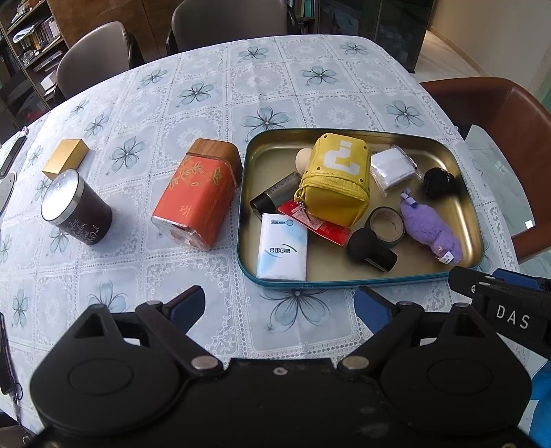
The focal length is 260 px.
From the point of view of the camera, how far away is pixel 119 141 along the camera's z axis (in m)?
0.407

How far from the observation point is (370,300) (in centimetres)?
11.9

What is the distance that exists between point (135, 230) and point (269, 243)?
0.201m

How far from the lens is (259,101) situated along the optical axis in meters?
0.421

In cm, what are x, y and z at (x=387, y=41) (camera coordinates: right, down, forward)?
(83.2, -146.8, 150.7)

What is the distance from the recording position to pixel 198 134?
1.295ft

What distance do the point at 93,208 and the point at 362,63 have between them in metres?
0.602

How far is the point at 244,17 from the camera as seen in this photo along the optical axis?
2.762 ft

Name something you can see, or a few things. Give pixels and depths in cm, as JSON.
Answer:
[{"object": "red card", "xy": [324, 226], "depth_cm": 27.7}, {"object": "table", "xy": [241, 86], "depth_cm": 44.9}]

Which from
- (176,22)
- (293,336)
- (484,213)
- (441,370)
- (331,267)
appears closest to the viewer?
(441,370)

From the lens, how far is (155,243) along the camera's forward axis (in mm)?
313

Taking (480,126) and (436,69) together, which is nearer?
(480,126)

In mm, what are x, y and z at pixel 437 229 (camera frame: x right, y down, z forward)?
(183, 2, 264)

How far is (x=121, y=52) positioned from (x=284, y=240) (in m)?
1.185

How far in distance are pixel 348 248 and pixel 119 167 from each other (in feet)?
1.292

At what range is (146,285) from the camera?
0.952ft

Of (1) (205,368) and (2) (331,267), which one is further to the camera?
(2) (331,267)

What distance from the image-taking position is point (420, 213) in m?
0.274
